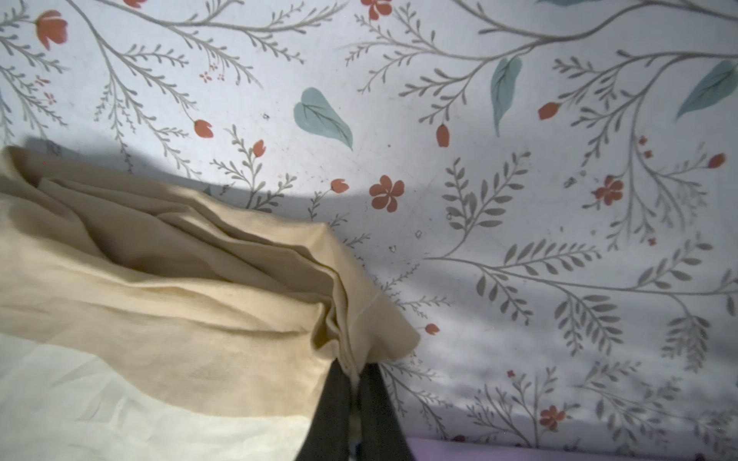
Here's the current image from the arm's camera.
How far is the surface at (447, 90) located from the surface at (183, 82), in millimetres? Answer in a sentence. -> The distance from the surface at (447, 90) to the surface at (183, 82) is 123 mm.
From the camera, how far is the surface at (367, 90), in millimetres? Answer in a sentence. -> The depth at the surface at (367, 90) is 120 mm.
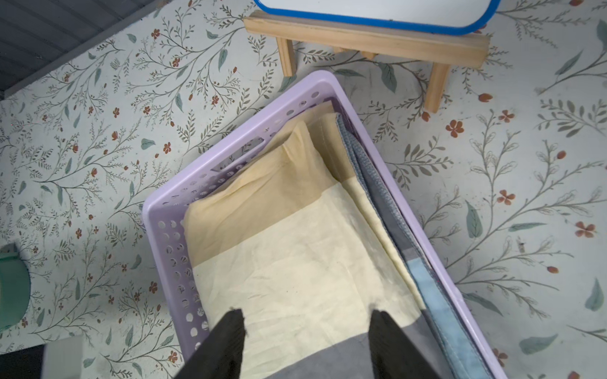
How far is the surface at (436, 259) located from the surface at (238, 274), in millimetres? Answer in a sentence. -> The distance from the surface at (436, 259) to the surface at (238, 274) is 174 mm.
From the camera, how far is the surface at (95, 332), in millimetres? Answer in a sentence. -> The depth at the surface at (95, 332) is 415 mm.
